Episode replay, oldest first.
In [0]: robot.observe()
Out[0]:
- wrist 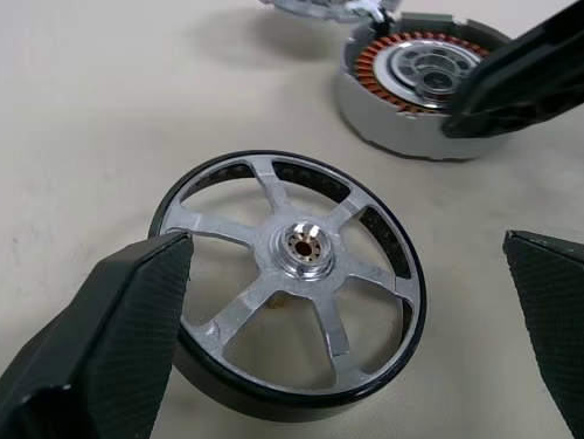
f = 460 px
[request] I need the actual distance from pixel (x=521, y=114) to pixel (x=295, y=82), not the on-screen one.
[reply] 4.6 in
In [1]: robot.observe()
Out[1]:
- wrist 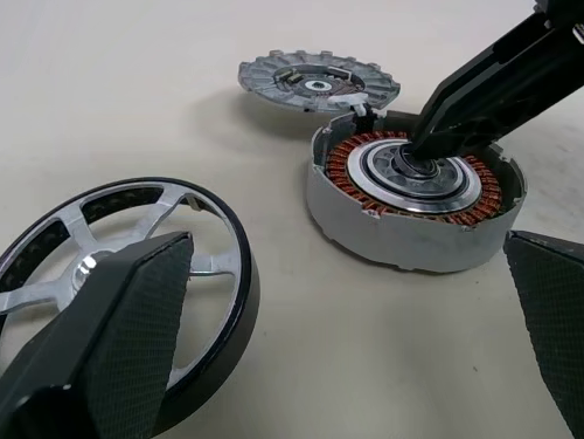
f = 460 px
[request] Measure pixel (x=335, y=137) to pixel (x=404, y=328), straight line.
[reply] approx 3.9 in
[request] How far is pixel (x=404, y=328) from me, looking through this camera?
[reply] Around 6.1 in.
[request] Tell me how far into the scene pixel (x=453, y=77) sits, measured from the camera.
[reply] Roughly 7.1 in from the viewpoint.
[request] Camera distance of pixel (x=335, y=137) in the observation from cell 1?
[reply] Somewhere near 8.5 in.
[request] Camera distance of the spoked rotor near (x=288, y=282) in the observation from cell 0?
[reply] Around 4.9 in.
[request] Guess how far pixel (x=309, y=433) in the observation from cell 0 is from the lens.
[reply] Roughly 4.7 in.
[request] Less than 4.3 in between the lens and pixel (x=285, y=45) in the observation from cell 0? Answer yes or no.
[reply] no
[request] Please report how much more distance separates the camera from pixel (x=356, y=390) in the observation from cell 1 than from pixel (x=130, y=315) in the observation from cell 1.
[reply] 2.6 in behind.
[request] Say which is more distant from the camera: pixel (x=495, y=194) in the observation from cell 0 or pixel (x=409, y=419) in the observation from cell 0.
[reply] The farther one is pixel (x=495, y=194) in the observation from cell 0.
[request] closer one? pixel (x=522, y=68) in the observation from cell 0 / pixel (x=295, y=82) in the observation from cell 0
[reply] Pixel (x=522, y=68) in the observation from cell 0 sits closer.
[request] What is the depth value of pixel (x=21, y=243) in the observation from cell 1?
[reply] It's roughly 6.0 in from the lens.
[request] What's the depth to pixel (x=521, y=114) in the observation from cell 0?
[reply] I'd estimate 6.5 in.
